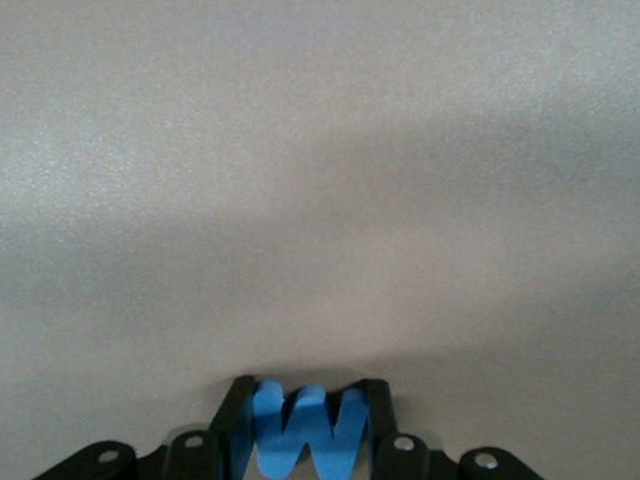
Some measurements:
please estimate depth for the surface at (x=226, y=198)
Answer in mm. Leave out the unit.

147

please estimate depth for the surface at (x=426, y=77)
Answer in mm. Leave out the unit.

138

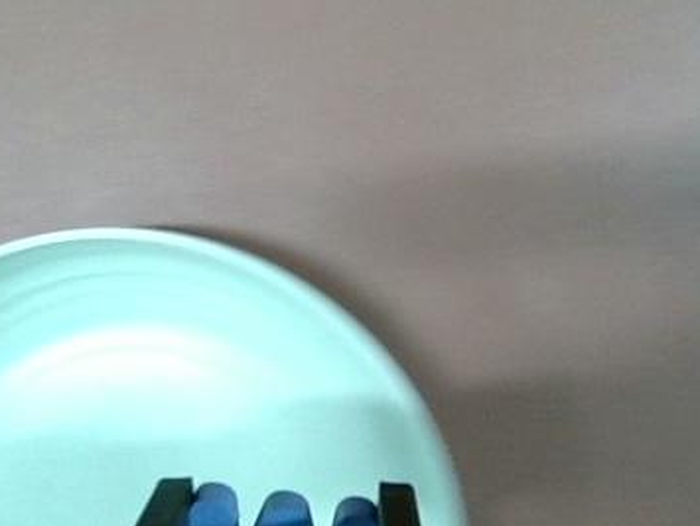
please estimate depth for the surface at (x=517, y=353)
Answer in mm. Leave out the unit.

239

please estimate depth for the surface at (x=428, y=326)
Answer in mm. Leave out the unit.

239

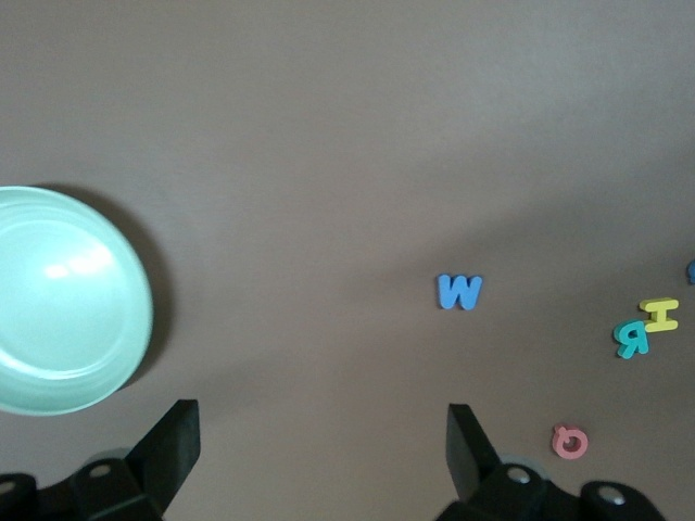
please estimate depth for the surface at (x=517, y=419)
Answer in mm. Leave out the unit.

414

please estimate depth for the surface at (x=79, y=113)
Answer in mm. Leave out the unit.

350

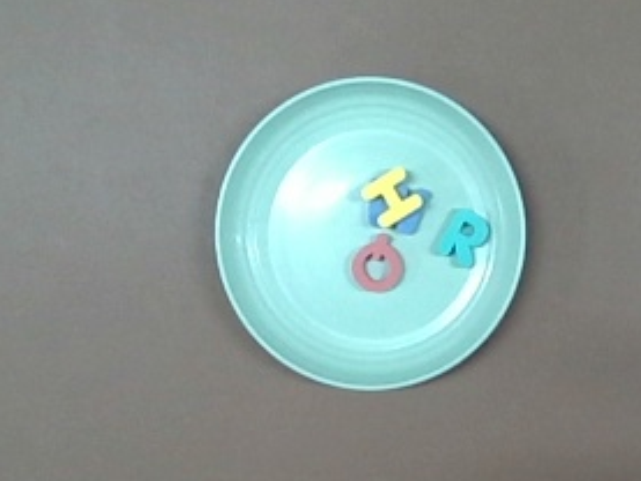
please estimate depth for the surface at (x=28, y=278)
Answer in mm. Leave out the unit.

634

please estimate depth for the surface at (x=253, y=241)
Answer in mm. Leave out the unit.

604

